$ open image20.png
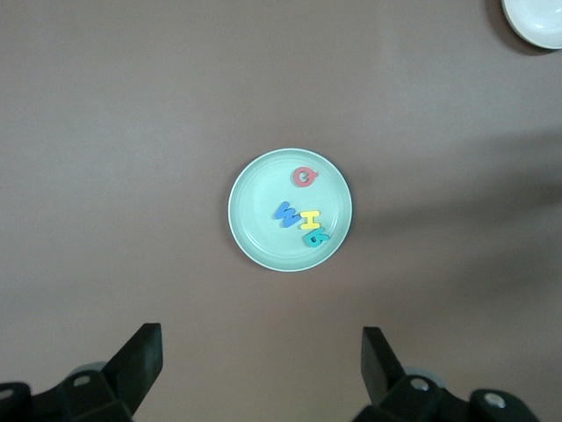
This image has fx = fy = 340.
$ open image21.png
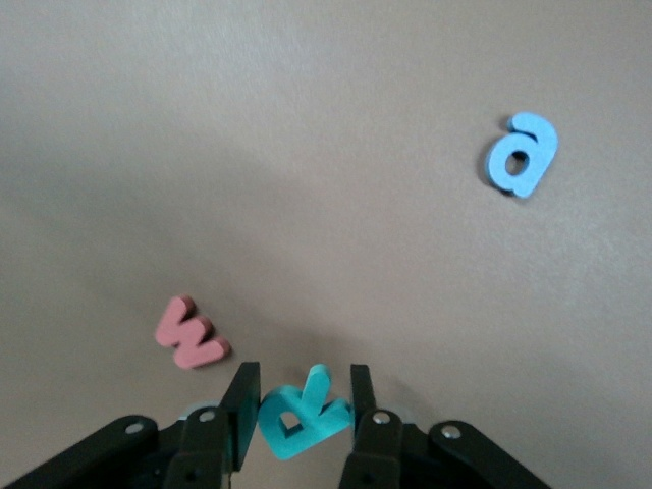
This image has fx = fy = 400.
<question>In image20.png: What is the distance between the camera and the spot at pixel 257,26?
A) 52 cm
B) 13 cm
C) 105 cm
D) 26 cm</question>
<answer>A)</answer>
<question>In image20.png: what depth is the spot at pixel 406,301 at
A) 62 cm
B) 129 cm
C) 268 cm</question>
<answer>A)</answer>
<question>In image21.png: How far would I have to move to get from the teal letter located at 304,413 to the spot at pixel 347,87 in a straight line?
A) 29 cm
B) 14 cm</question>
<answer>B)</answer>
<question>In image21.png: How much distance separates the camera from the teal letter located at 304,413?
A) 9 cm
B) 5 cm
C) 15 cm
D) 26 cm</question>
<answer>C)</answer>
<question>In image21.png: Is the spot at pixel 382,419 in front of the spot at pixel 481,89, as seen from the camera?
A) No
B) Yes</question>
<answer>B)</answer>
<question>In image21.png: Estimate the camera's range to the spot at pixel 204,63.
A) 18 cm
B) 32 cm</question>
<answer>A)</answer>
